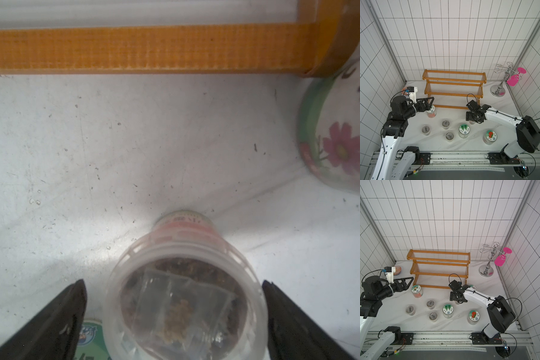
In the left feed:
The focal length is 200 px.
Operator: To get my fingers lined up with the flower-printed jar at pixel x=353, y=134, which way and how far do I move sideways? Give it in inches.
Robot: 2.9 in right
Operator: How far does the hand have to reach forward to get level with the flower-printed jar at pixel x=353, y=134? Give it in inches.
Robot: approx. 0.8 in
